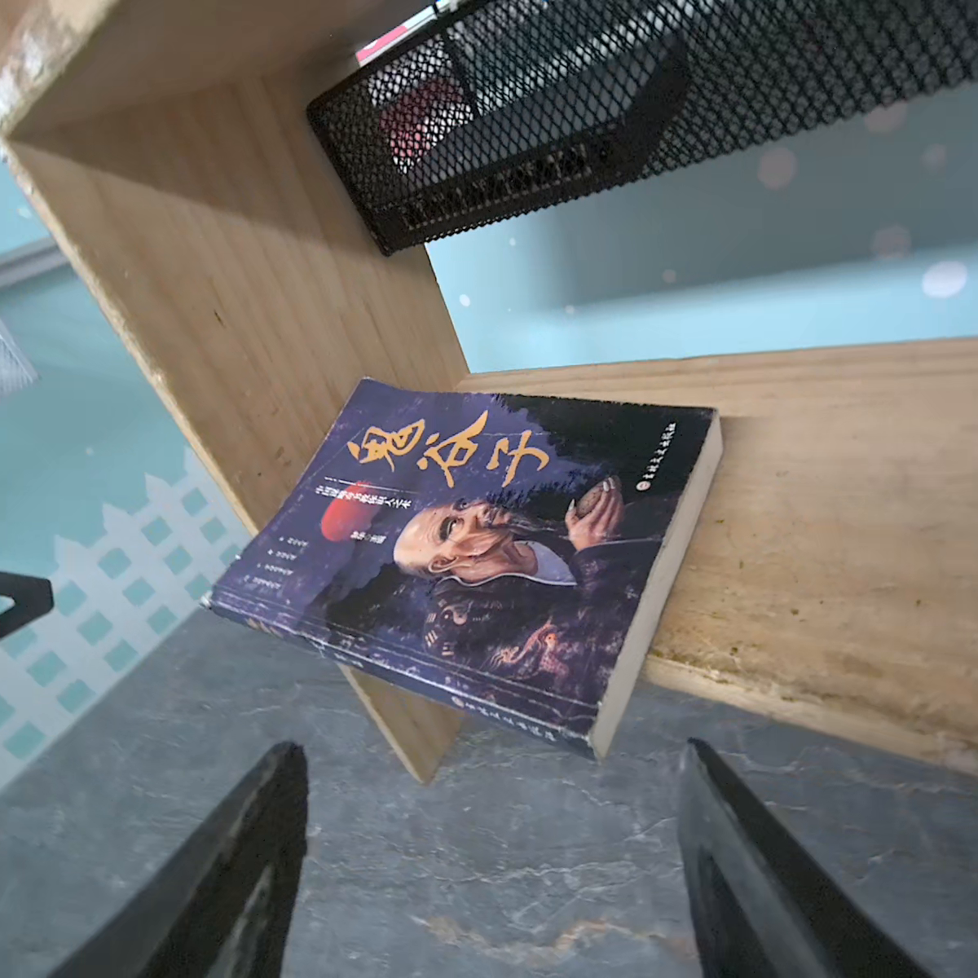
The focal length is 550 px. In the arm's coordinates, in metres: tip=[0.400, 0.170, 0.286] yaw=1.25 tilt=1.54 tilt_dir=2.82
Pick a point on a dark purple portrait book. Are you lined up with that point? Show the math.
Dark purple portrait book: at (467, 555)
Going straight down, the gripper lands at: (568, 952)
Error right in the picture ≈ -0.019 m
Error up in the picture ≈ 0.119 m
Picture right, in the arm's axes = (cos(yaw), sin(yaw)) = (cos(1.25), sin(1.25)) = (0.315, 0.949)
Picture up, in the arm's axes = (-sin(yaw), cos(yaw)) = (-0.949, 0.315)
Move = error right · picture right + error up · picture up = -0.019 · (0.315, 0.949) + 0.119 · (-0.949, 0.315) = (-0.119, 0.019) m
New position = tip + move = (0.400, 0.170) + (-0.119, 0.019) = (0.281, 0.189) m
Distance to move = √((-0.119)² + 0.019²) = 0.121 m
Lined up (within 0.02 m)? 0.121 ≥ 0.02, so no
